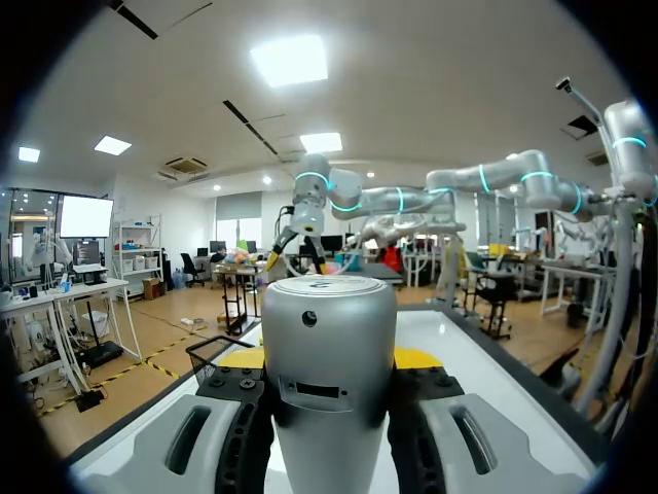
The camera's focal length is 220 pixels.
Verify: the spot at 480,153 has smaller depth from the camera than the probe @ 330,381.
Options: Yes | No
No
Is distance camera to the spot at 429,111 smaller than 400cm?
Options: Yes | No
Yes
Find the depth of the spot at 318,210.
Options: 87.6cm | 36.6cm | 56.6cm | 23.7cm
56.6cm
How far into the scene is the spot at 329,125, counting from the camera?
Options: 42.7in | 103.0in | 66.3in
103.0in
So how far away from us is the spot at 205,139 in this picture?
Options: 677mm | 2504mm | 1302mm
2504mm
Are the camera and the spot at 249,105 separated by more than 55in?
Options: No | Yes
Yes
